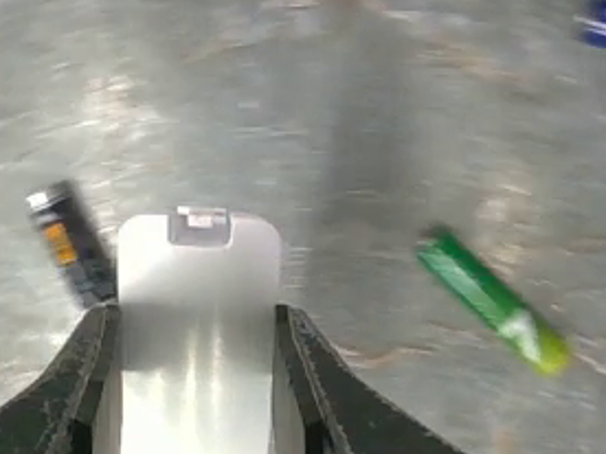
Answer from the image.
1. Could you estimate how far pixel <543, 413> is from the camera?
a) 354 millimeters
b) 220 millimeters
c) 137 millimeters
d) 85 millimeters
b
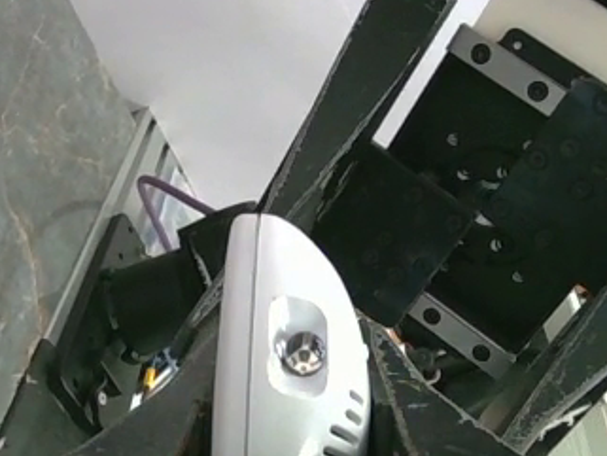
2. Could you estimate how far pixel <415, 21> is from the camera?
a) 380 millimeters
b) 203 millimeters
c) 712 millimeters
d) 108 millimeters
b
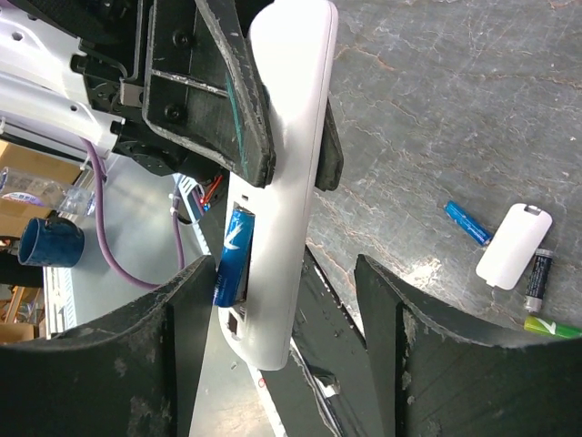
3. Could you estimate how far pixel <188, 188> is from the camera?
a) 2503 millimeters
b) 1151 millimeters
c) 529 millimeters
d) 5442 millimeters
c
